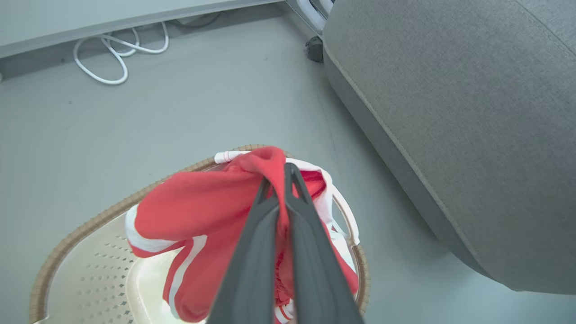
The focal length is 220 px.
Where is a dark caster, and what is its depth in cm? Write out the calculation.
Location: (315, 48)
Edges: (313, 36), (314, 61)
Span in the image = √((314 - 313)² + (61 - 36)²) = 25 px
Actual span ≈ 6.3 cm
Distance = focal length × actual span / span in the image = 220 × 6.3 / 25 = 55.4 cm
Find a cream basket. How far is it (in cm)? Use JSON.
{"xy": [90, 278], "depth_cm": 22.7}
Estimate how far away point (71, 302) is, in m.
0.20
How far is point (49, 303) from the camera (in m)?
0.17
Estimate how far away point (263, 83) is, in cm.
52.4
